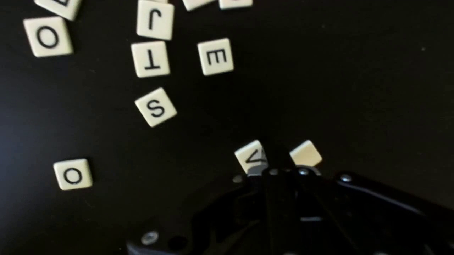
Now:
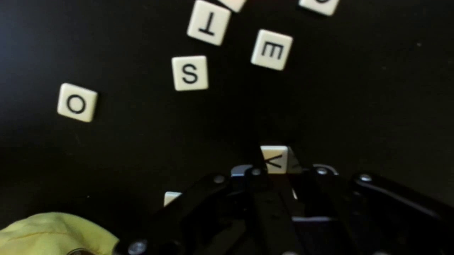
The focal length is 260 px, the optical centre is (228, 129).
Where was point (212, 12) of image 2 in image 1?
[149, 49]
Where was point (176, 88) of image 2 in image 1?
[150, 125]
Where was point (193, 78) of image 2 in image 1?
[160, 110]
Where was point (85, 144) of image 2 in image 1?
[96, 206]
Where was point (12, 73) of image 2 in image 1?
[9, 174]
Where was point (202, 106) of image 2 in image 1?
[179, 130]
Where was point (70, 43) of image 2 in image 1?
[45, 128]
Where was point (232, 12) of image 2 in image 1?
[165, 41]
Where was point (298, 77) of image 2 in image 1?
[250, 69]
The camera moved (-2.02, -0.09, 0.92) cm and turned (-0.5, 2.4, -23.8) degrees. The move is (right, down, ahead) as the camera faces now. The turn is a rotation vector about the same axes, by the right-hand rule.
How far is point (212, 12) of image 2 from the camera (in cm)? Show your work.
In image 1: (149, 49)
Lens distortion: small
Without the rotation = (149, 49) rotated by (0.5, -2.4, 23.8) degrees = (177, 18)
Disparity in x = 177 - 212 = -35 px
Pixels from centre = 177 - 228 = -51 px
Depth = (focal length * move right - pixels from centre * move ahead) / disparity = (260 * (-2.02) - (-51) * 0.92) / (-35) = (-525.2 - (-46.92)) / (-35) = -478.28 / (-35) = 13.7 cm
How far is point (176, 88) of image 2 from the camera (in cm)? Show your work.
In image 1: (150, 125)
Lens distortion: small
Without the rotation = (150, 125) rotated by (0.5, -2.4, 23.8) degrees = (147, 89)
Disparity in x = 147 - 176 = -29 px
Pixels from centre = 147 - 228 = -81 px
Depth = (focal length * move right - pixels from centre * move ahead) / disparity = (260 * (-2.02) - (-81) * 0.92) / (-29) = (-525.2 - (-74.52)) / (-29) = -450.68 / (-29) = 15.5 cm
